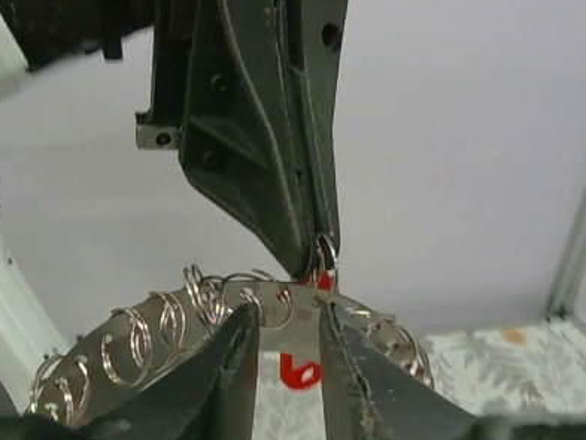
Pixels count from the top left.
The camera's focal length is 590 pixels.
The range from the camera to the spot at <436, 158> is 843 mm.
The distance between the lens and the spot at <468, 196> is 887 mm.
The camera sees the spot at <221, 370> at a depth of 96 mm.
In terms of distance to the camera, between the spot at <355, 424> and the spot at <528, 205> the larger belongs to the spot at <528, 205>.
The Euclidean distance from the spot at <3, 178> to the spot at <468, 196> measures 645 mm.
